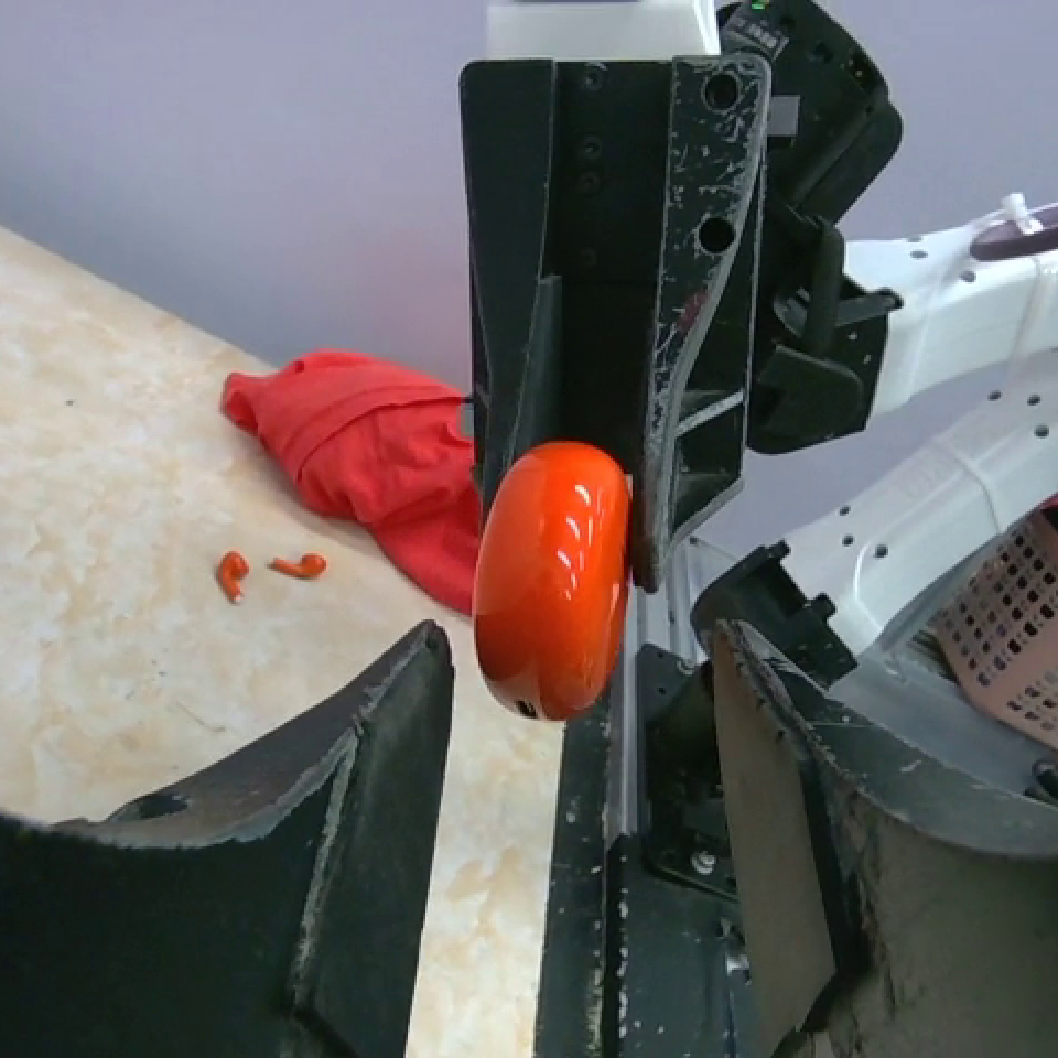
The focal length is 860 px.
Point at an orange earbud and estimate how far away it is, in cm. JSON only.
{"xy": [554, 571], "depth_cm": 13.1}
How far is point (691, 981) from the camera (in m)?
0.43
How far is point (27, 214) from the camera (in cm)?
71.3
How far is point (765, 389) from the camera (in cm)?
31.5
